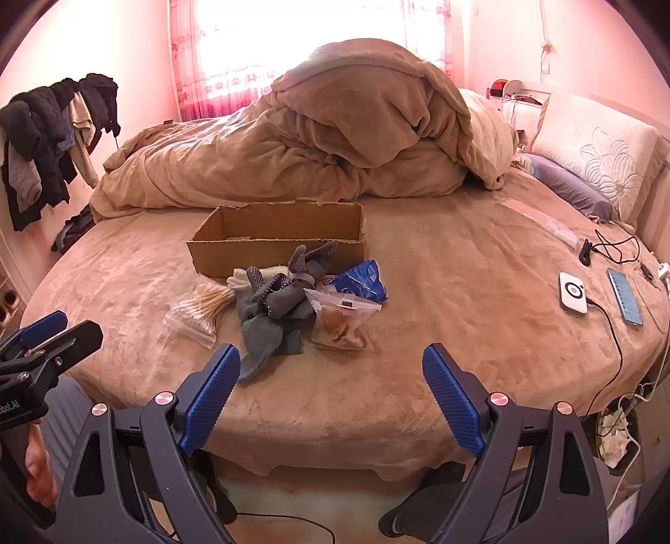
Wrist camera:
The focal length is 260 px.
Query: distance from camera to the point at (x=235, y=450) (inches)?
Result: 10.7
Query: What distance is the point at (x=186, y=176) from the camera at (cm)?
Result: 54.6
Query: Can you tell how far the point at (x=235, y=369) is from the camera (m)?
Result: 0.110
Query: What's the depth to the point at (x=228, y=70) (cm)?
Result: 197.6
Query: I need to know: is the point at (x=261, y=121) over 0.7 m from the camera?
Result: no
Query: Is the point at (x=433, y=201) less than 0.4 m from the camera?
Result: no
